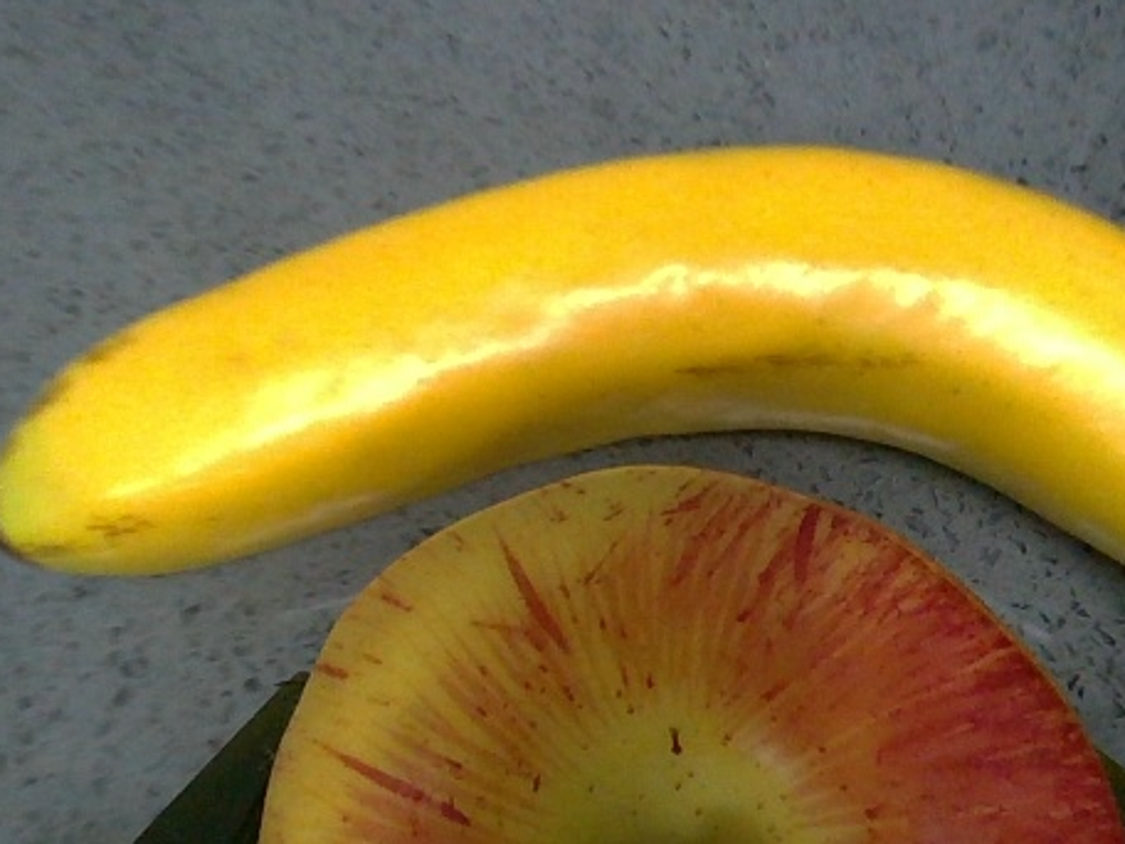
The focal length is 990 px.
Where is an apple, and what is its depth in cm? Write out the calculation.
Location: (664, 768)
Edge pixels: (275, 765), (1099, 765)
Apparent span = 1099 - 275 = 824 px
Physical span ≈ 5.6 cm
Distance = focal length × physical span / apparent span = 990 × 5.6 / 824 = 6.7 cm
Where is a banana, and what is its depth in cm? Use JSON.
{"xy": [926, 309], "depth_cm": 12.6}
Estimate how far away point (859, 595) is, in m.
0.067
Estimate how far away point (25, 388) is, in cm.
17.6
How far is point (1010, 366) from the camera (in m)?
0.126
